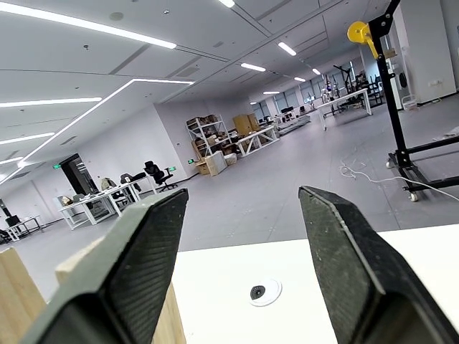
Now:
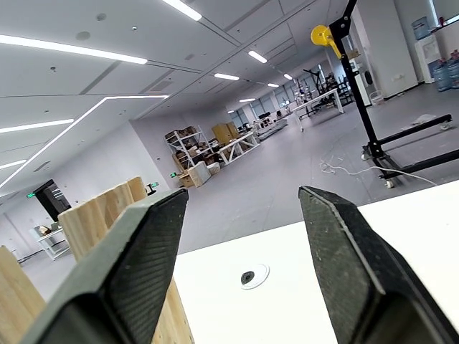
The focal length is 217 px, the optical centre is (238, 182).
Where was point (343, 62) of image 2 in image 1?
[379, 63]
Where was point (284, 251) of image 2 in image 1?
[297, 269]
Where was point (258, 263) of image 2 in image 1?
[270, 278]
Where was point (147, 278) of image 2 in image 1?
on the gripper
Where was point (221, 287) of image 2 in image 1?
[230, 296]
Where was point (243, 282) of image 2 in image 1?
[252, 297]
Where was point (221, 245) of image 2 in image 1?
[232, 249]
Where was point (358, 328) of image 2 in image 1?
on the gripper
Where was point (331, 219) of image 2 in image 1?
on the gripper
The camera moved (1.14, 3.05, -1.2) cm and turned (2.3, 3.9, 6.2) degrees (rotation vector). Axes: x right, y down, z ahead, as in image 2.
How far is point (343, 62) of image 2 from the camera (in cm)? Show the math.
Same point in image 1: (379, 63)
Lens distortion: small
Corrected for the turn = (379, 63) rotated by (-2.3, -3.9, -6.2) degrees = (344, 66)
Shift in y = 66 − 62 = 4 px, too small to triangulate
Estimated depth ≈ 175.9 cm
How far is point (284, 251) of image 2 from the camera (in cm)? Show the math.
Same point in image 1: (297, 269)
Lens distortion: small
Corrected for the turn = (297, 269) rotated by (-2.3, -3.9, -6.2) degrees = (292, 271)
Shift in y = 271 − 251 = 20 px
Pixels from centre = 271 − 182 = 89 px
Depth = (focal length × move down − pixels from centre × move ahead) / shift = (217 × 3.05 − 89 × (-1.2)) / 20 = (661.85 − (-106.8)) / 20 = 768.65 / 20 = 38.4 cm
